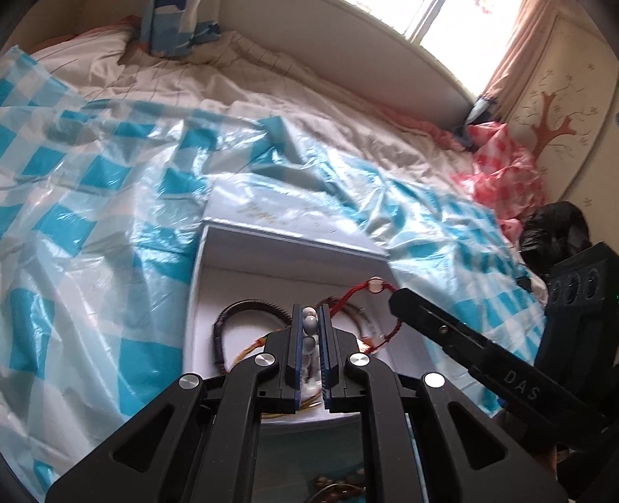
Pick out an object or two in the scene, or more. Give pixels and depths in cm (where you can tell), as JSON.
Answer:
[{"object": "rumpled cream quilt", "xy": [181, 79], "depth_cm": 43.3}, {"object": "dark ribbed bangle", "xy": [244, 307]}]

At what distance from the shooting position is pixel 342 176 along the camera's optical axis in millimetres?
414

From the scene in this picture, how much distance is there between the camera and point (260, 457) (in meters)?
0.110

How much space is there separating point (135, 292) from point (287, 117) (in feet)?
1.388

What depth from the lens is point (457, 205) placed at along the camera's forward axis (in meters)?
0.619

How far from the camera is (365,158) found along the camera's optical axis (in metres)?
0.564

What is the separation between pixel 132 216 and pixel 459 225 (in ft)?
2.145

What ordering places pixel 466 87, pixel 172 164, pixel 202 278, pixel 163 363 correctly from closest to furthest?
1. pixel 163 363
2. pixel 202 278
3. pixel 172 164
4. pixel 466 87

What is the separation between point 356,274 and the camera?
24.4 cm

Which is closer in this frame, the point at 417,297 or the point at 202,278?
the point at 417,297

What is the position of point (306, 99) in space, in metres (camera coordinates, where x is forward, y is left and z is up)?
(0.606, 0.007, 0.435)

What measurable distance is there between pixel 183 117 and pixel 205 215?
27.9 centimetres

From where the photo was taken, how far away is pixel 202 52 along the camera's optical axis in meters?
0.532

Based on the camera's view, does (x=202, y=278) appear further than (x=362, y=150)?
No

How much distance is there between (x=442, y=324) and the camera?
118 millimetres

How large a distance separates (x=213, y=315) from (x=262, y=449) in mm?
104

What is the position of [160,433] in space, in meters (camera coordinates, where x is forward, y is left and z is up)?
(0.046, 0.042, -0.052)

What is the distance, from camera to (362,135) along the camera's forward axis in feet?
1.951
